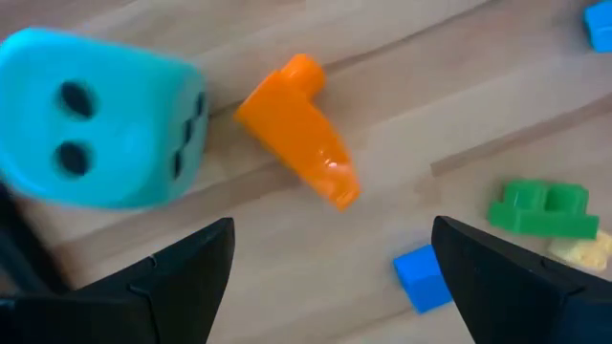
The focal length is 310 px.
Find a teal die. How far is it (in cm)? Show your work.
Position in the image: (105, 111)
Edges: (83, 204), (110, 44)
Apparent size = sqrt((110 - 83)^2 + (204 - 44)^2) = 162 px
True size ≈ 7.7 cm
Distance from the camera = focal length * true size / apparent size = 310 * 7.7 / 162 = 14.7 cm
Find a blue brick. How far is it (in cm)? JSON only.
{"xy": [417, 268], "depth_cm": 23.6}
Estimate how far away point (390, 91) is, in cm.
22.2
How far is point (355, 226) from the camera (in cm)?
24.7
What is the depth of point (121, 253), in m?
0.24
